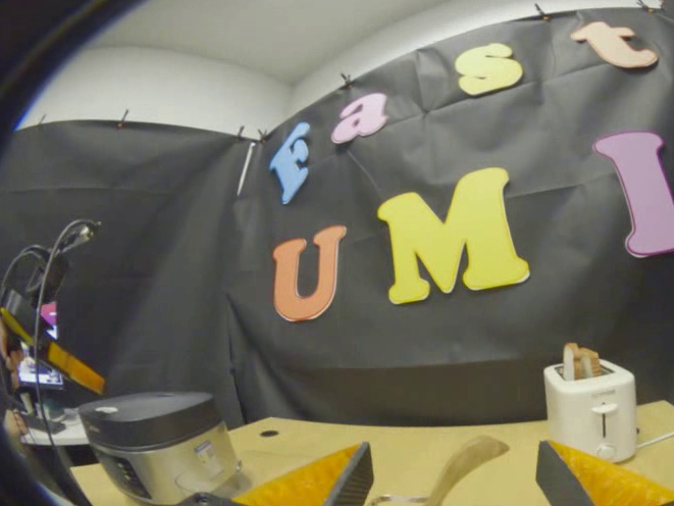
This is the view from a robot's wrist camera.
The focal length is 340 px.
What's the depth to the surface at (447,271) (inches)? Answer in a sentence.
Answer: The distance between the lens and the surface at (447,271) is 27.9 inches.
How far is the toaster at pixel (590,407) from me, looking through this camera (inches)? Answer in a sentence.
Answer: The depth of the toaster at pixel (590,407) is 11.6 inches.
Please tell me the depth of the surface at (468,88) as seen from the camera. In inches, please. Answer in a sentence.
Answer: The camera is separated from the surface at (468,88) by 32.2 inches.
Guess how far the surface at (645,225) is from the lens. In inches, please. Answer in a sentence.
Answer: The camera sees the surface at (645,225) at a depth of 16.8 inches.
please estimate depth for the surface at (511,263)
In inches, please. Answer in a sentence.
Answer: The surface at (511,263) appears at a camera distance of 23.9 inches.
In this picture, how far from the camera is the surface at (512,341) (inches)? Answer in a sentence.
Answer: Seen from the camera, the surface at (512,341) lies at a depth of 22.4 inches.
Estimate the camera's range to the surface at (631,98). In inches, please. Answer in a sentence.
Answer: The camera sees the surface at (631,98) at a depth of 18.6 inches.
